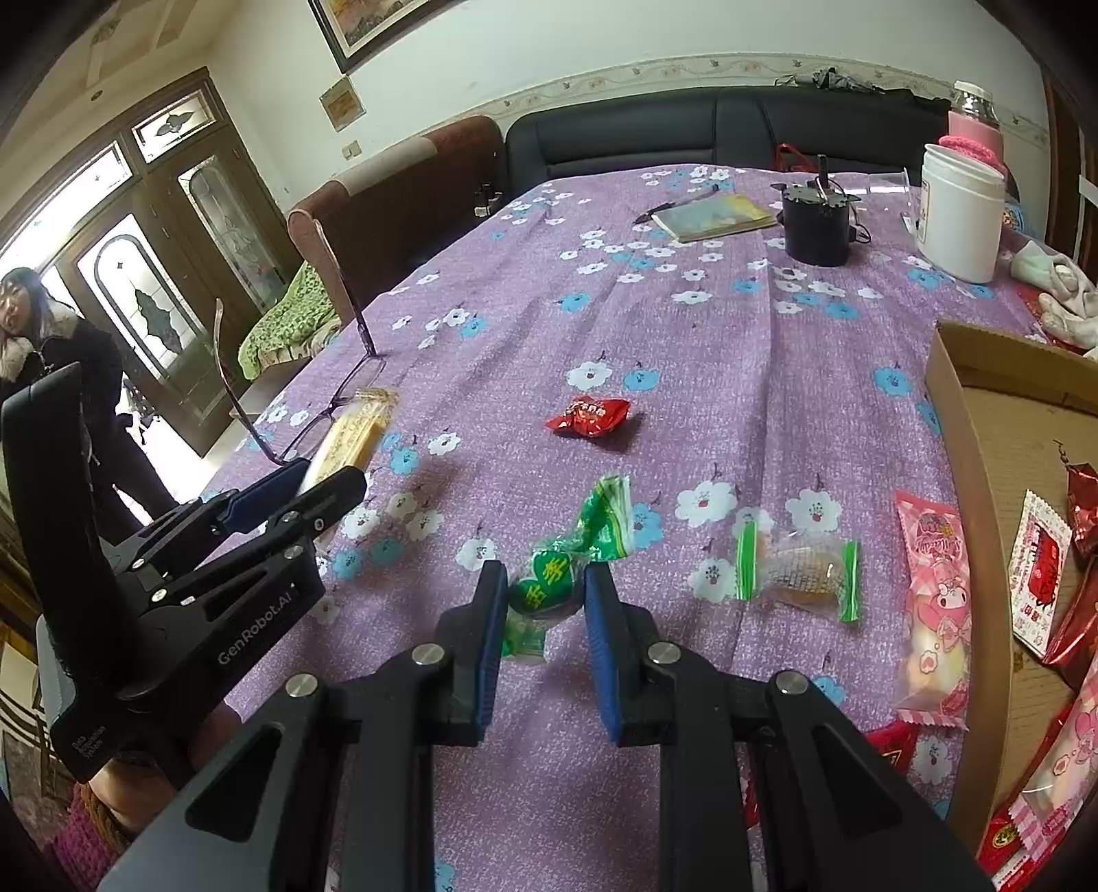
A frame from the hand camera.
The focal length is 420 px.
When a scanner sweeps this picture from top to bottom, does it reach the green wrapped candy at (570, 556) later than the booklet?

yes

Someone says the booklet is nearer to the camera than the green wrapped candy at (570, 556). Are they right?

no

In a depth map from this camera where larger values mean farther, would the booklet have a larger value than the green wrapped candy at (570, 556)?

yes

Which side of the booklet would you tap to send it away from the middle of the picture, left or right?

left

